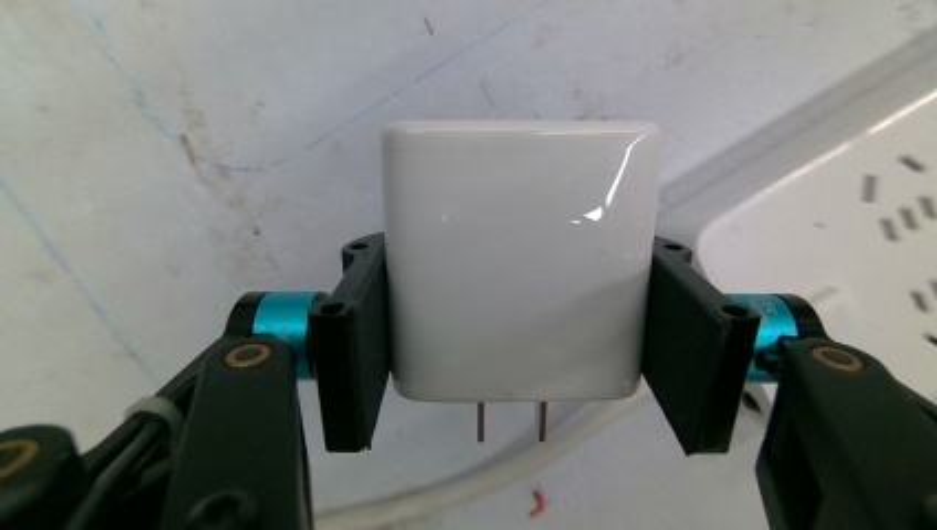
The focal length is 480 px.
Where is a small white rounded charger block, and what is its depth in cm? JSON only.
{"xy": [522, 197], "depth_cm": 9.0}
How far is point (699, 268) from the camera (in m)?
0.141
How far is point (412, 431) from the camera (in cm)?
17.1
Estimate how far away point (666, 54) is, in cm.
16.1
